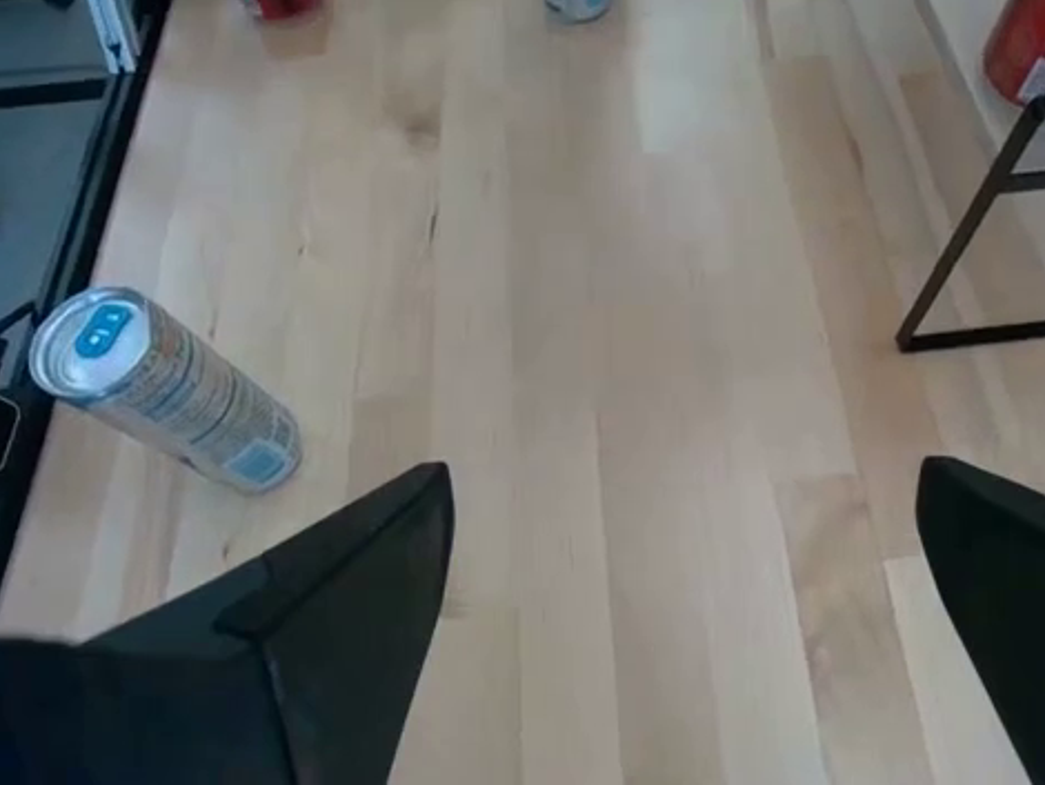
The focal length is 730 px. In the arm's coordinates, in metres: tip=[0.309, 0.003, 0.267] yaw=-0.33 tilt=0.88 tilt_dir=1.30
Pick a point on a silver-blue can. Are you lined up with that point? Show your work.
Silver-blue can: pixel (170, 396)
Spot straight below the gripper: (675, 703)
Error right in the picture: about -0.213 m
Error up in the picture: about 0.109 m
Picture right, in the arm's axes = (cos(yaw), sin(yaw)) = (cos(-0.33), sin(-0.33)) = (0.946, -0.324)
Picture up, in the arm's axes = (-sin(yaw), cos(yaw)) = (0.324, 0.946)
Move = error right * picture right + error up * picture up = -0.213 * (0.946, -0.324) + 0.109 * (0.324, 0.946) = (-0.166, 0.172) m
Target = tip + move = (0.309, 0.003) + (-0.166, 0.172) = (0.143, 0.175) m
Distance to move = sqrt((-0.166)^2 + 0.172^2) = 0.239 m
Lined up (within 0.02 m)? 0.239 >= 0.02, so no
